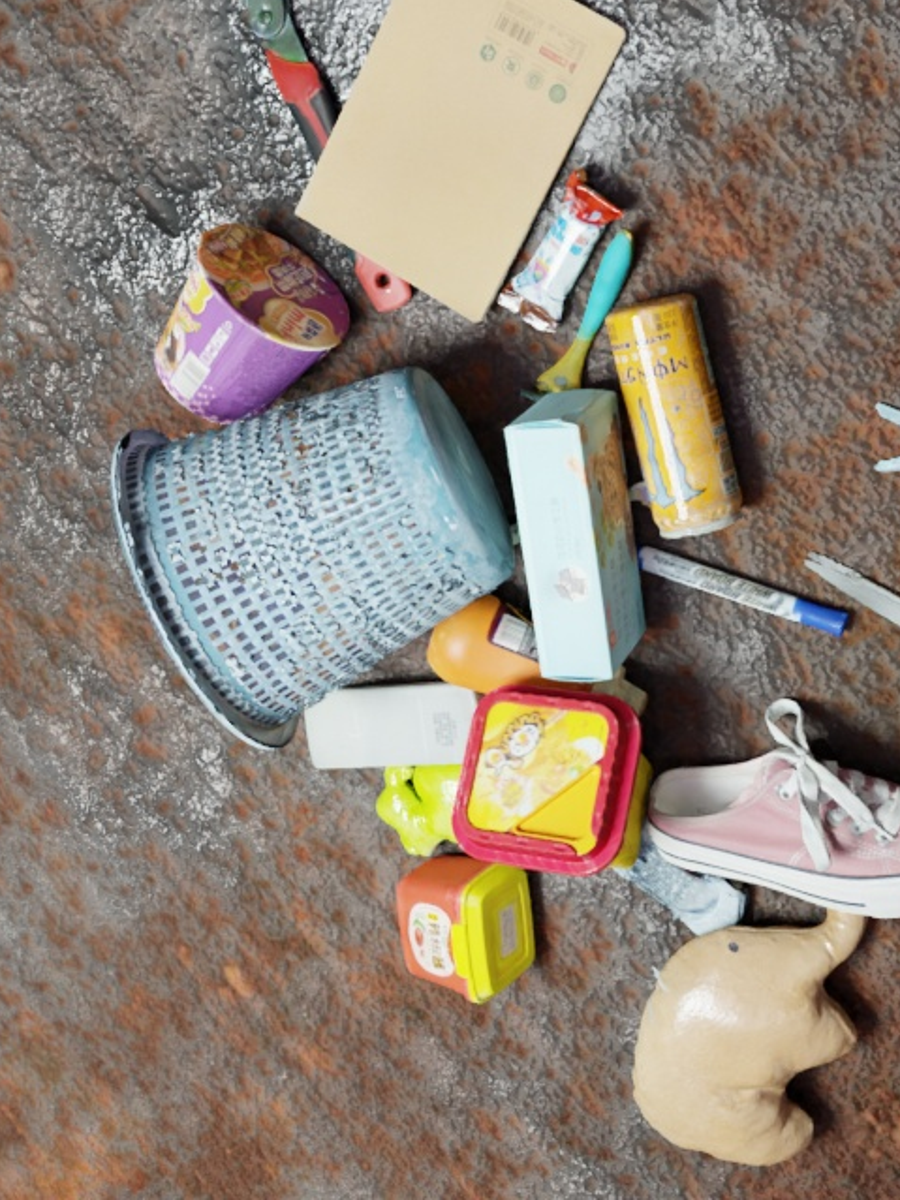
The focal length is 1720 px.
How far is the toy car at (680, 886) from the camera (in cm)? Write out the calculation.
Endpoints: (639, 850), (734, 924)
Real span ~ 8.2 cm
Span in pixels = sqrt((734 - 639)**2 + (924 - 850)**2) = 120 px
Distance = focal length * real span / span in pixels = 1720 * 8.2 / 120 = 117.5 cm
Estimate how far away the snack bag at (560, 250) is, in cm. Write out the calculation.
Endpoints: (585, 171), (504, 309)
Real span ~ 10.2 cm
Span in pixels = sqrt((585 - 504)**2 + (309 - 171)**2) = 160 px
Distance = focal length * real span / span in pixels = 1720 * 10.2 / 160 = 109.7 cm
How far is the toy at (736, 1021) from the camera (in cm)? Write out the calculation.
Endpoints: (749, 926), (749, 1165)
Real span ~ 16.2 cm
Span in pixels = 1165 - 926 = 239 px
Distance = focal length * real span / span in pixels = 1720 * 16.2 / 239 = 116.6 cm
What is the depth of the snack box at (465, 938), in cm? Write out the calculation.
Endpoints: (470, 858), (470, 1001)
Real span ~ 10.2 cm
Span in pixels = 1001 - 858 = 143 px
Distance = focal length * real span / span in pixels = 1720 * 10.2 / 143 = 122.7 cm
